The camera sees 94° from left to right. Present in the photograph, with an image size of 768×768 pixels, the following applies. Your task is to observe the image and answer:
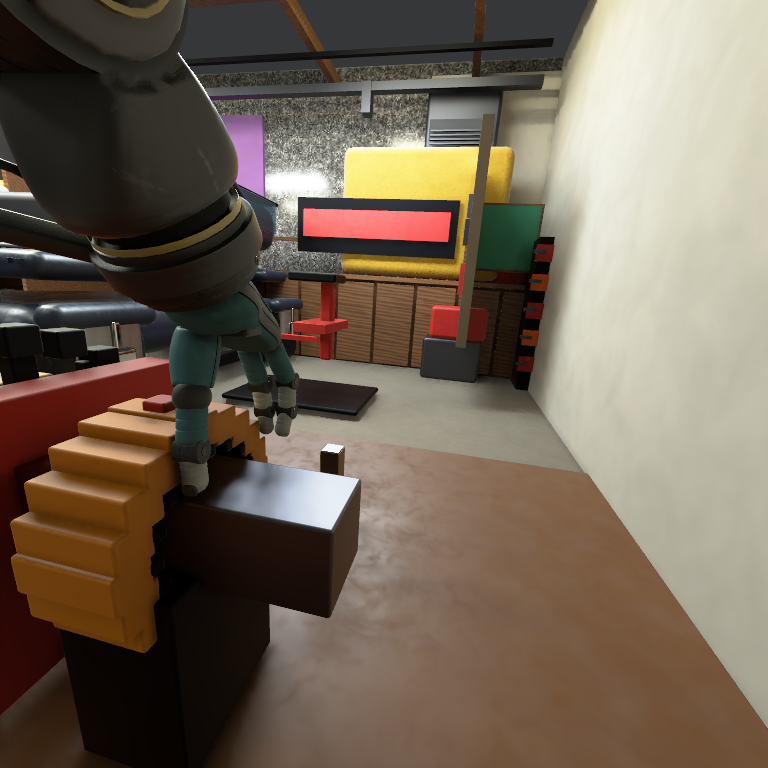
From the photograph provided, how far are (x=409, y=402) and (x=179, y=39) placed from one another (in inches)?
141.59

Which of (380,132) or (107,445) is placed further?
(380,132)

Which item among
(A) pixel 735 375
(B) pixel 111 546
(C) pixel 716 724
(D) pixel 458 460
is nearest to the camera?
(B) pixel 111 546

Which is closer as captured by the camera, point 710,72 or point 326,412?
point 710,72

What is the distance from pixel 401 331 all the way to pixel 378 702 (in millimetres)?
4927

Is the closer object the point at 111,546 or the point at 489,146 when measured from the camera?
the point at 111,546

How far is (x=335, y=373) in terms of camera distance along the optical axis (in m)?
4.681

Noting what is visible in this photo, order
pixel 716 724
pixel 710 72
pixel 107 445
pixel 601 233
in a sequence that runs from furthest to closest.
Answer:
pixel 601 233 > pixel 710 72 > pixel 716 724 > pixel 107 445

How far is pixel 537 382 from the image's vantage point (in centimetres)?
402.6

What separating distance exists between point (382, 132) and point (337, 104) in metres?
0.810

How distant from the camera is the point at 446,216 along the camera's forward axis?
178.95 inches

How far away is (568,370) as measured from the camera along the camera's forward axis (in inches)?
118.08

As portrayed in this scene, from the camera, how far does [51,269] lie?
220.9 cm

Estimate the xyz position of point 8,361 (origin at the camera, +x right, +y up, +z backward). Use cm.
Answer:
(-26.4, 1.6, -25.1)

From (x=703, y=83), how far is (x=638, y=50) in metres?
1.153

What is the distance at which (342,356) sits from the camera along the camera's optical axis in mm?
5368

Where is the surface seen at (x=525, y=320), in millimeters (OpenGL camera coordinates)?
(1732, 777, -4370)

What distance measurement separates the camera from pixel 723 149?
4.662ft

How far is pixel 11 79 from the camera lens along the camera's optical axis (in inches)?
4.03

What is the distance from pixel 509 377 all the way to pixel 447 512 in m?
4.855

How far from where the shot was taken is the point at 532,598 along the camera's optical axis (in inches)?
14.99

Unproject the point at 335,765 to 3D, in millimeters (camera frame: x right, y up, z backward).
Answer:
(-32, -254, -237)

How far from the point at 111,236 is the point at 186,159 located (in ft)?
0.115
